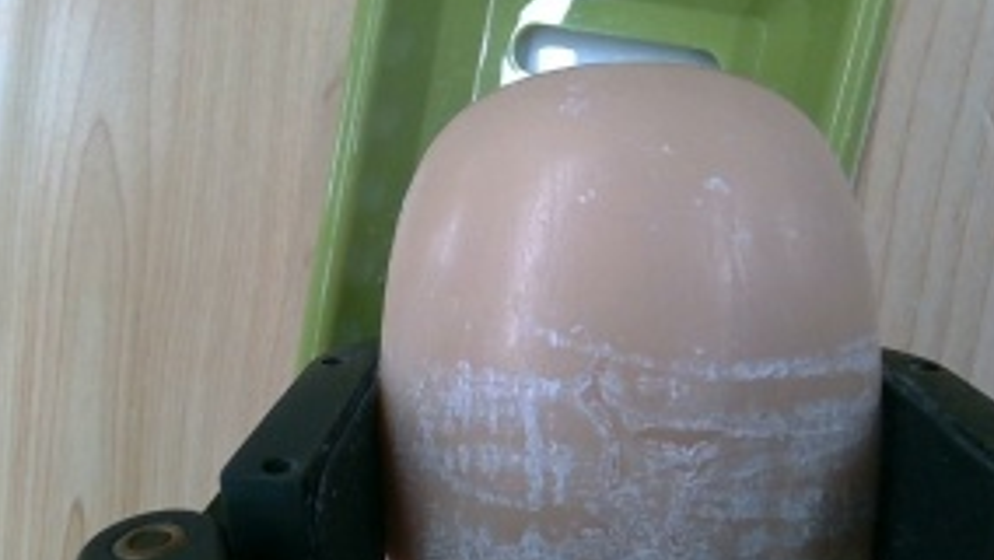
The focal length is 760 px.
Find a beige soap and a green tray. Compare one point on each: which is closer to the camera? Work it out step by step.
Beige soap: pixel (631, 341), depth ≈ 6.5 cm
Green tray: pixel (456, 22), depth ≈ 15.0 cm
Depths: 6.5 < 15.0
Answer: beige soap
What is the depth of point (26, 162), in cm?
18.6
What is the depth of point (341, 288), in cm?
14.2
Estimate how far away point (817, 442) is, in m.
0.070
